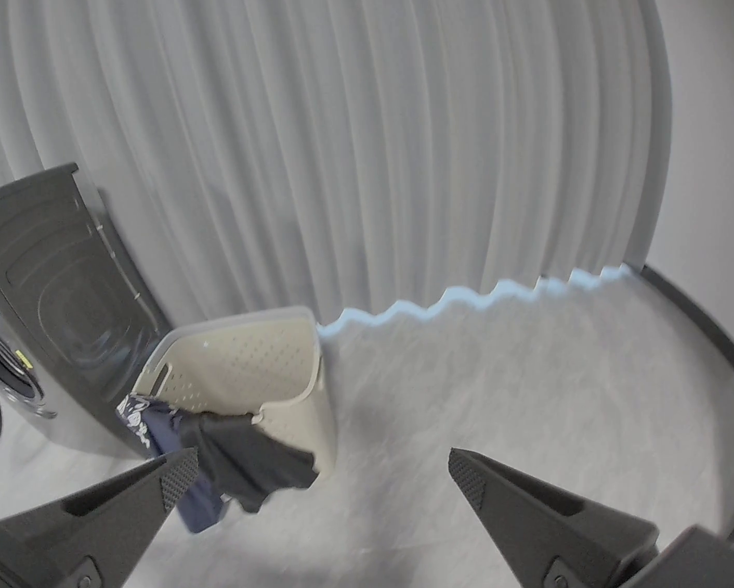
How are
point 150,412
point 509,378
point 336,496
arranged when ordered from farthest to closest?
point 509,378 → point 336,496 → point 150,412

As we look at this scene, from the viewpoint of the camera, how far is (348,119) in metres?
0.665

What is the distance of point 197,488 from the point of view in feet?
1.274

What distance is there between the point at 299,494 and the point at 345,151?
902 millimetres

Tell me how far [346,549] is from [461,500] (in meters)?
0.270

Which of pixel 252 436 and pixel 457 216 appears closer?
pixel 252 436

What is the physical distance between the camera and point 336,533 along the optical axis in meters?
0.450

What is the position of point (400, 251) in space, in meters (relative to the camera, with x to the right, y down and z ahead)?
(0.115, -0.144, 0.925)

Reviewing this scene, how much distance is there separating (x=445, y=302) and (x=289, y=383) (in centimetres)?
70.9

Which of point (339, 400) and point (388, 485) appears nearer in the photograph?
point (388, 485)

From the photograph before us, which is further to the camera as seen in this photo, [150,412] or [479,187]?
[479,187]

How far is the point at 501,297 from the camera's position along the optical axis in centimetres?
109.1

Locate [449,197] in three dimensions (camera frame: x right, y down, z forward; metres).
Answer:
(0.263, -0.299, 0.825)

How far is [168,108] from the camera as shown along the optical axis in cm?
57.2

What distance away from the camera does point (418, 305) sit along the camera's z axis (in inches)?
41.52

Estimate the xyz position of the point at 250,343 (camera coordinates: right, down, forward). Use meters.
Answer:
(-0.271, 0.114, 0.586)

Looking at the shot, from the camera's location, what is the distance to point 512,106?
67.5 cm

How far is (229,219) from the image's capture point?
78.9 centimetres

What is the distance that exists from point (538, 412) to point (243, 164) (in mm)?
1078

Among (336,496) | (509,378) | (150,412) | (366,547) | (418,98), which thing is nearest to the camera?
(150,412)

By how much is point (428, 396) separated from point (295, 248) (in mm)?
607

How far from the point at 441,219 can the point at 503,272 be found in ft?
1.259

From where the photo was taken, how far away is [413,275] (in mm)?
986
